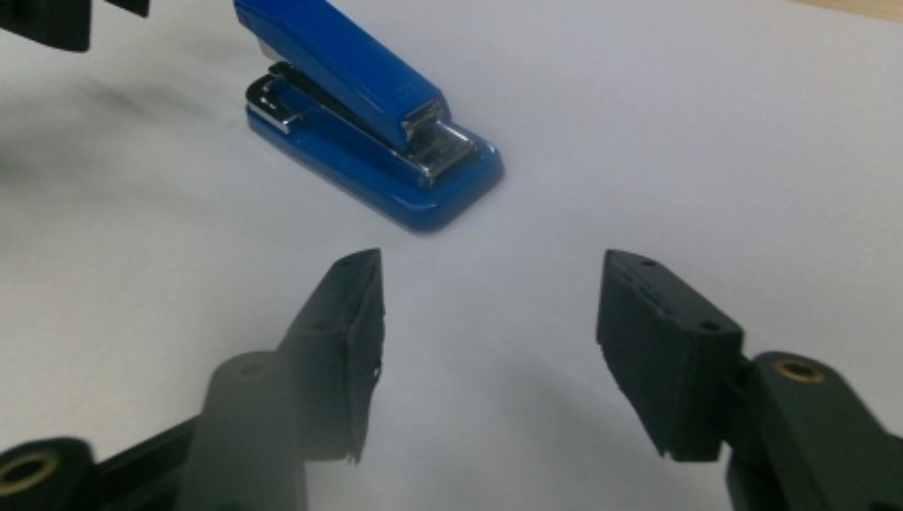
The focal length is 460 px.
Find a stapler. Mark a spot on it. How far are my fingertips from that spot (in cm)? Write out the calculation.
Where the fingertips would meet: pixel (487, 281), depth ≈ 11.2 cm
Stapler: pixel (346, 109), depth ≈ 19.0 cm
Ahead = object depth - fingertip depth = 19.0 - 11.2 = 7.8 cm
Right of the fingertips ≈ -5.2 cm
Down from the fingertips ≈ -6.6 cm
Distance = sqrt(ahead^2 + right^2 + down^2) = sqrt(7.8^2 + (-5.2)^2 + (-6.6)^2) = 11.5 cm
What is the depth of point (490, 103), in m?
0.225
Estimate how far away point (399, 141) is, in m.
0.169
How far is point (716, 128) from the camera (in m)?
0.196
